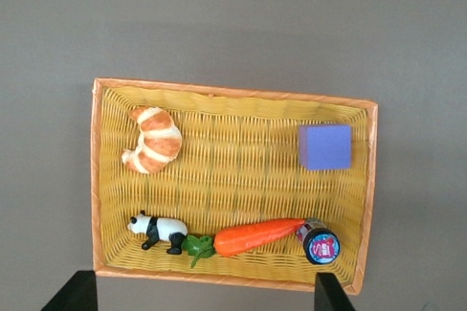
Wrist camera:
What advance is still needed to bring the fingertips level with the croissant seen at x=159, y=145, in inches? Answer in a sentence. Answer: Depth-wise, along the approach, the croissant seen at x=159, y=145 lies in front of the fingers by 14.3 inches.
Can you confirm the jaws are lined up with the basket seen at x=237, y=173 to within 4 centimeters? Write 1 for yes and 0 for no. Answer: 1
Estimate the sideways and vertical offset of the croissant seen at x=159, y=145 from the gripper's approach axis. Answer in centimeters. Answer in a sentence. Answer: The in-plane displacement from the gripper axis to the croissant seen at x=159, y=145 amounts to 8.8 centimeters to the left and 4.2 centimeters up.
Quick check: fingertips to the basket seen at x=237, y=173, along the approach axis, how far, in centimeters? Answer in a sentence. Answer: The along-axis distance from the fingertips to the basket seen at x=237, y=173 works out to 41.7 centimeters.
